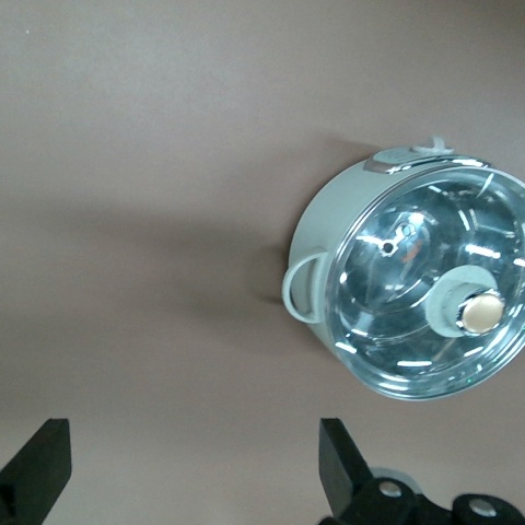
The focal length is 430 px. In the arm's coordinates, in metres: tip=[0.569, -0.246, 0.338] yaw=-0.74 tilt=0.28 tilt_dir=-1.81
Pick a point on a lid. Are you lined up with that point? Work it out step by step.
Lid: at (441, 278)
Spot straight below the gripper: (170, 226)
Offset right in the image ≈ 0.228 m
Offset up in the image ≈ -0.021 m
Image right, in the arm's axes = (cos(yaw), sin(yaw)) = (cos(-0.74), sin(-0.74)) = (0.738, -0.674)
Image up, in the arm's axes = (-sin(yaw), cos(yaw)) = (0.674, 0.738)
Move = offset right * image right + offset up * image up = 0.228 * (0.738, -0.674) + (-0.021) * (0.674, 0.738) = (0.154, -0.169) m
Target = tip + move = (0.569, -0.246) + (0.154, -0.169) = (0.723, -0.415) m
Length of the move = sqrt(0.154^2 + (-0.169)^2) = 0.229 m
Lined up (within 0.02 m)? 0.229 >= 0.02, so no
